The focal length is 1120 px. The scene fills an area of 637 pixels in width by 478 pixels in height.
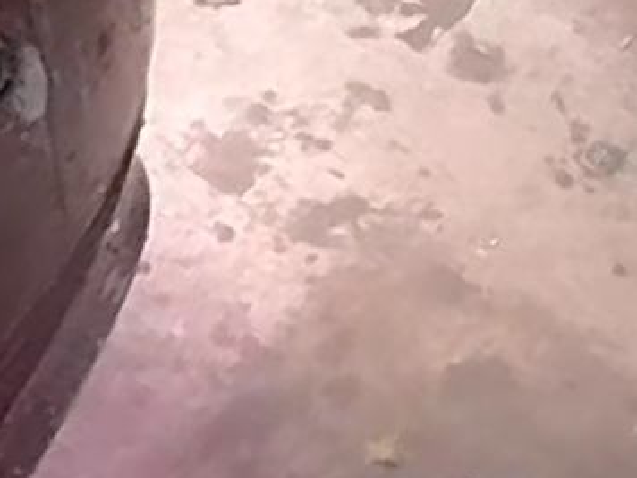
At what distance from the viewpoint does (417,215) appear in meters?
1.124

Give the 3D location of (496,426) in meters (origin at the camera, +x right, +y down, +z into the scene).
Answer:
(0.152, 0.161, 0.942)

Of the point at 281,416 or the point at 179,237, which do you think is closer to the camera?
the point at 281,416

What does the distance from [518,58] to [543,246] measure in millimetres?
302

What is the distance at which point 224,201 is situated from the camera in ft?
3.774

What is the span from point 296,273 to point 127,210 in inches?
22.88

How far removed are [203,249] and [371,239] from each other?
16.2 centimetres

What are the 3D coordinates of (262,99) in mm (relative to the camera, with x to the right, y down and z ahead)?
(-59, -153, 1267)

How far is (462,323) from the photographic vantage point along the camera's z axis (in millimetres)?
1027

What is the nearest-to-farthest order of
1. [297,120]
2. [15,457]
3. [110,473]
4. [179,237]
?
[15,457] < [110,473] < [179,237] < [297,120]

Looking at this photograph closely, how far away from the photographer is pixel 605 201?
45.17 inches

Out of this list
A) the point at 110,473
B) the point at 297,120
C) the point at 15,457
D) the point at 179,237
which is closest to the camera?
the point at 15,457

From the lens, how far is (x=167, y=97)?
1269 mm

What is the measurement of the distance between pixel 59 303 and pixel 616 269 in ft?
2.393

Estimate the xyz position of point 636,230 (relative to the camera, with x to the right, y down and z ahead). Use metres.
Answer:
(0.323, -0.010, 1.115)

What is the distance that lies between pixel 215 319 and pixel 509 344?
0.268m

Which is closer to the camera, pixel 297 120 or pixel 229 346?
pixel 229 346

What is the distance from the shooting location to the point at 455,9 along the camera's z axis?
1.364 metres

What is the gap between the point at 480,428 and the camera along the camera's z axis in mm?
940

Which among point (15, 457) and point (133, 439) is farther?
point (133, 439)

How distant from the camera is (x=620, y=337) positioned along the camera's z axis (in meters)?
1.009

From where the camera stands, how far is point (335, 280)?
1.066 m

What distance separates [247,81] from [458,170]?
0.273 m
